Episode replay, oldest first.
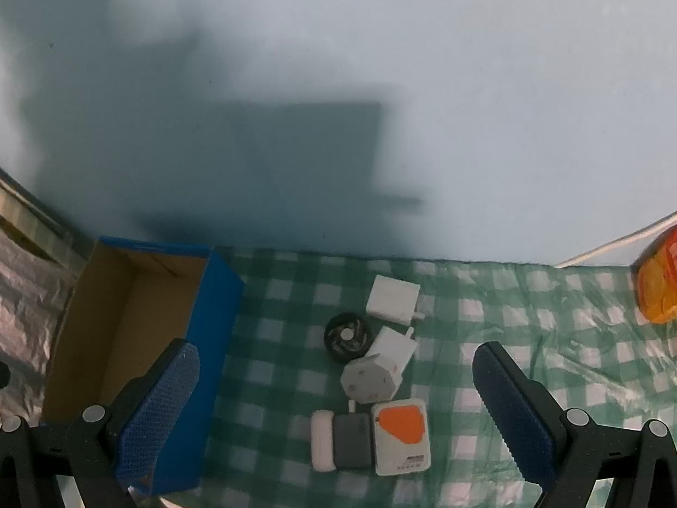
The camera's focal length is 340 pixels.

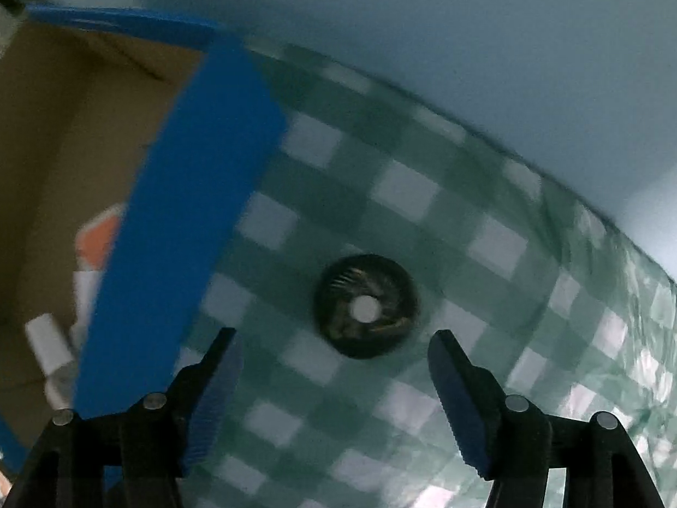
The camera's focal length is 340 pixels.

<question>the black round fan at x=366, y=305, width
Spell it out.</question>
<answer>Two inches</answer>
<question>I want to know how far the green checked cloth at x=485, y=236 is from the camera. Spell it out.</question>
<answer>Eight inches</answer>
